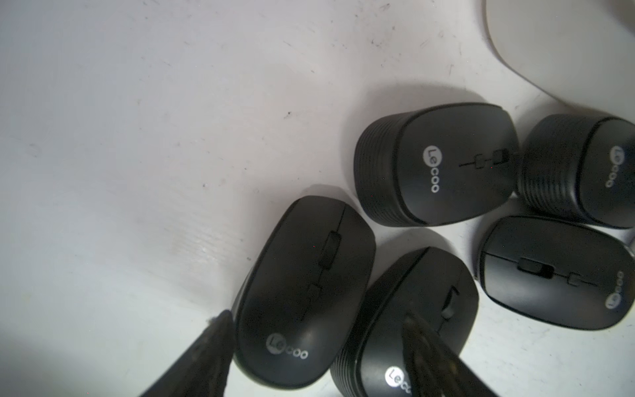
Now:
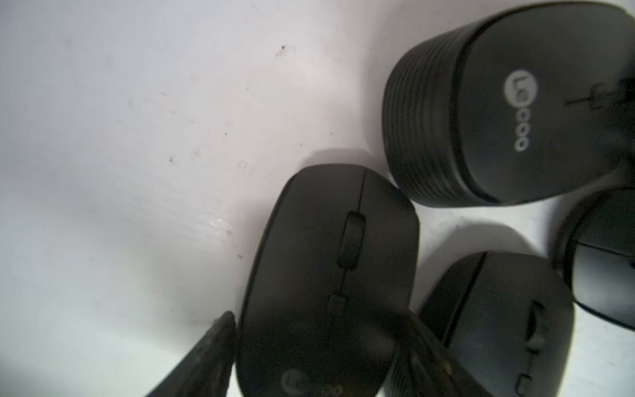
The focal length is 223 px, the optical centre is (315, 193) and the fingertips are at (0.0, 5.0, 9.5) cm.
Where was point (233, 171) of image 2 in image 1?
[248, 195]
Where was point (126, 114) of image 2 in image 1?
[172, 152]
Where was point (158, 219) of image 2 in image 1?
[189, 228]
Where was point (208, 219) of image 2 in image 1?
[227, 229]
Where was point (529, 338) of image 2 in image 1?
[443, 310]
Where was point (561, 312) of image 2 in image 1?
[469, 295]
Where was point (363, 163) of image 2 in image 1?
[341, 198]
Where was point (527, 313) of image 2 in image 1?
[446, 294]
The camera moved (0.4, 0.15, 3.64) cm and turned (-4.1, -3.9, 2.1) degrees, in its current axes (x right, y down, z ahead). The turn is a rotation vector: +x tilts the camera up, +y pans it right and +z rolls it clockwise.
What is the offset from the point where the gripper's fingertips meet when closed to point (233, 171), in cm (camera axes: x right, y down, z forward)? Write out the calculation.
Same point in image 1: (248, 195)
Lens distortion: small
Corrected for the turn = (248, 195) rotated by (4.1, 3.9, -2.1) degrees = (264, 181)
Parallax in x = 264 − 233 = 31 px
Pixels from centre = 264 − 315 = -51 px
Depth = (focal length × move right − pixels from centre × move ahead) ÷ parallax = (223 × 0.4 − (-51) × 3.64) ÷ 31 = (89.2 − (-185.64)) ÷ 31 = 274.84 ÷ 31 = 8.9 cm
Right of the camera = (x − centre x) × depth ÷ focal length = (233 − 315) × 8.9 ÷ 223 = -3.3 cm
Down from the camera = (y − centre y) × depth ÷ focal length = (171 − 193) × 8.9 ÷ 223 = -0.9 cm
From the fingertips = (right, down, depth) − fingertips = (-3.3, -0.9, 8.9) − (0.0, 5.0, 9.5) = (-3.3, -5.9, -0.6) cm
Between the fingers? no
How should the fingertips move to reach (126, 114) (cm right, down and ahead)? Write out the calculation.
Same point in image 1: (172, 152)
Lens distortion: small
Corrected for the turn = (172, 152) rotated by (4.1, 3.9, -2.1) degrees = (189, 142)
Parallax in x = 189 − 126 = 63 px
Pixels from centre = 189 − 315 = -126 px
Depth = (focal length × move right − pixels from centre × move ahead) ÷ parallax = (223 × 0.4 − (-126) × 3.64) ÷ 63 = (89.2 − (-458.64)) ÷ 63 = 547.84 ÷ 63 = 8.7 cm
Right of the camera ≈ -7.4 cm
Down from the camera ≈ -2.9 cm
From the fingertips = (right, down, depth) − fingertips = (-7.4, -2.9, 8.7) − (0.0, 5.0, 9.5) = (-7.4, -7.9, -0.8) cm
Between the fingers? no
